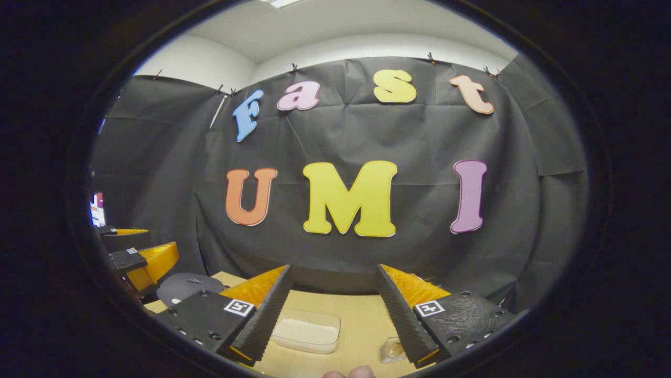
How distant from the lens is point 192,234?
32.81 inches

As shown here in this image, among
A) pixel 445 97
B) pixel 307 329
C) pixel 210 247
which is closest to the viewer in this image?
pixel 307 329

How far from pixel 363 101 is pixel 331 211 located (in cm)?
56.7

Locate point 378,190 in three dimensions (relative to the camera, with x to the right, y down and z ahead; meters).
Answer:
(0.164, -0.057, 0.594)

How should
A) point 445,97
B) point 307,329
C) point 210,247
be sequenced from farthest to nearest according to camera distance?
1. point 210,247
2. point 445,97
3. point 307,329

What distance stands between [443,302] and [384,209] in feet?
1.762

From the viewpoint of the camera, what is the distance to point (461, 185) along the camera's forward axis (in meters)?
0.501

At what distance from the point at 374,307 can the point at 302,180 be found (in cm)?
67.1

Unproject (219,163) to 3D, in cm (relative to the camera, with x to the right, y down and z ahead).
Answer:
(-69.1, -28.3, 86.6)

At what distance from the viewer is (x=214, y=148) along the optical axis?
2.931ft

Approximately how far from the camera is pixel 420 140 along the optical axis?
1.874ft

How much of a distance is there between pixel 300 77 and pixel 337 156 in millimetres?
687

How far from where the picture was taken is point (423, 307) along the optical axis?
0.067 m

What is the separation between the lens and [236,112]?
881 mm

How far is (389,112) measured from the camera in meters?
0.604

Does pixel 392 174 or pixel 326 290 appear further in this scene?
pixel 326 290

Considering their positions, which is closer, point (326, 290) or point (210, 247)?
point (326, 290)

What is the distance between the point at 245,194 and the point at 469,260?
3.565 feet

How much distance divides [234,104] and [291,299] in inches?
56.54

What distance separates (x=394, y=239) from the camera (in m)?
0.580

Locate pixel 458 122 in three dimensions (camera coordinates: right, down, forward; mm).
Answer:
(530, -393, 505)

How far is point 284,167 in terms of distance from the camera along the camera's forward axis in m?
0.728
